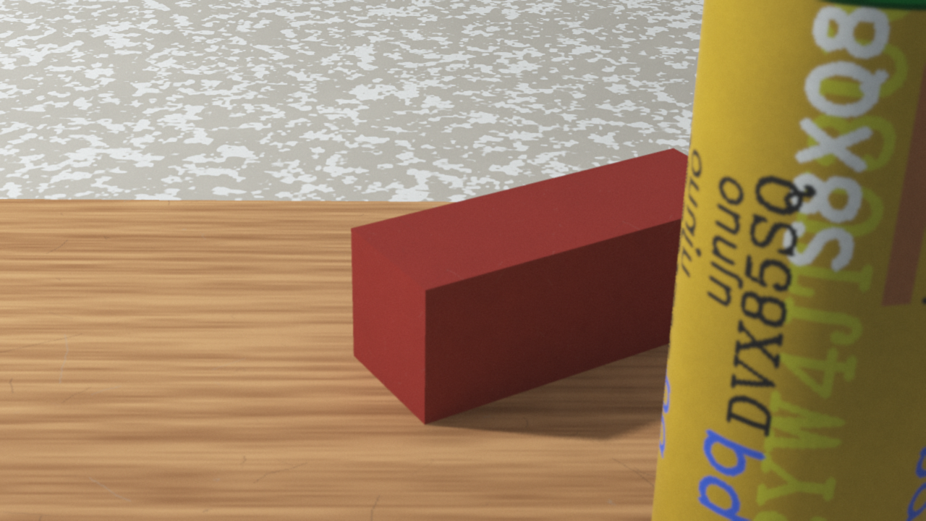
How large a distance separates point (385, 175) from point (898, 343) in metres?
0.253

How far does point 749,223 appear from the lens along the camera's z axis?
233mm

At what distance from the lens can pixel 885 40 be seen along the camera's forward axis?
8.28 inches

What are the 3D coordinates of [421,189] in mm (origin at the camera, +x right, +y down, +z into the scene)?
(-13, -23, 456)

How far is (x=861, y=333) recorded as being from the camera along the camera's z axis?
23.4 centimetres

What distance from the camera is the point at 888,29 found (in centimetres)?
20.9

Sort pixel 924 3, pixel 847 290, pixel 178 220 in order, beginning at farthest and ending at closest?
1. pixel 178 220
2. pixel 847 290
3. pixel 924 3

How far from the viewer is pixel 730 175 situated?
23.4 cm

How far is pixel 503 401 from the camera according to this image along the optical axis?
1.138 feet

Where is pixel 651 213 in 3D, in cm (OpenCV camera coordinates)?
(4.8, -1.2, 35.8)

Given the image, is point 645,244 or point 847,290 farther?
point 645,244

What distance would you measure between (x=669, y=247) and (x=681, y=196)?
0.056 feet

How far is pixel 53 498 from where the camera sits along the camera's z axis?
31.0 centimetres

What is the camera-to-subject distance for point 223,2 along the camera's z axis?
62.5 centimetres

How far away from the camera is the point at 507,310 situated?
0.336m

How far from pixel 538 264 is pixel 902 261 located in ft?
0.394

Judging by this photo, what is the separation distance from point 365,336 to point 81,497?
0.081 metres

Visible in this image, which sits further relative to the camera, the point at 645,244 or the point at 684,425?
the point at 645,244

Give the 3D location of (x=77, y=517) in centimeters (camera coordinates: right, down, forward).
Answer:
(-8.3, 5.5, 30.4)

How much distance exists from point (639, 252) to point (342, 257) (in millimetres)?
99

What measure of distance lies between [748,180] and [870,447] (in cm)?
5.3

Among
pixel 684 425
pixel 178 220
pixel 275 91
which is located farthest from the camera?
pixel 275 91
